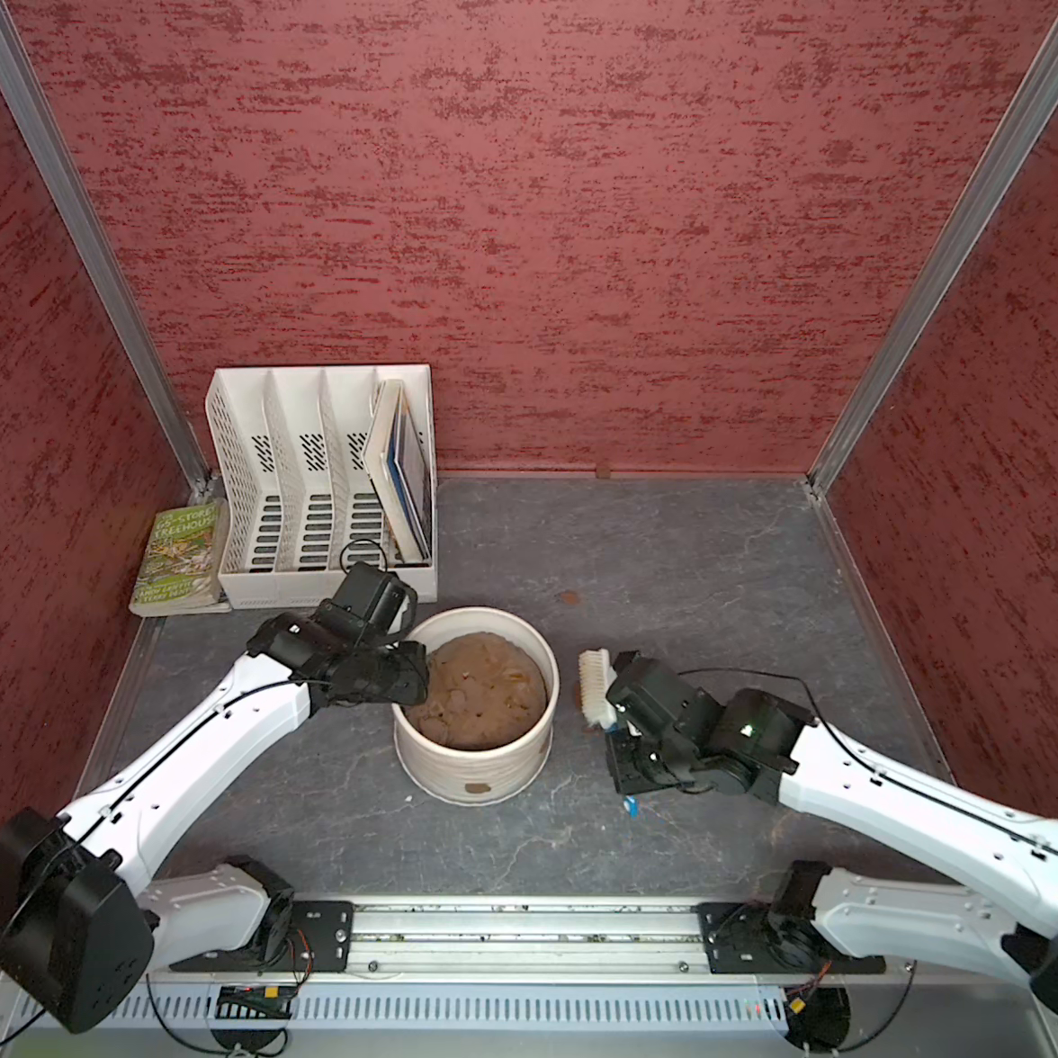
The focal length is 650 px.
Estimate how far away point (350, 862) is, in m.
0.811
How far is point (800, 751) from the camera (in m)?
0.517
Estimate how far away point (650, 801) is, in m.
0.863
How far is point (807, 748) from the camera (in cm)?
51.8
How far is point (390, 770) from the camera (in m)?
0.883
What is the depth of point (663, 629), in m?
1.032
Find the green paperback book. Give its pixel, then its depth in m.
(181, 572), 1.037 m
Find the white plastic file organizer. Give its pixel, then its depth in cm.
(297, 506), 117.6 cm
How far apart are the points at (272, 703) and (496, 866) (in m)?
0.447
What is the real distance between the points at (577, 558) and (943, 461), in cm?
55.9
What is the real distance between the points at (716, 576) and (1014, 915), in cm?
67.8
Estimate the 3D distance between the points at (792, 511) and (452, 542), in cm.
62.2
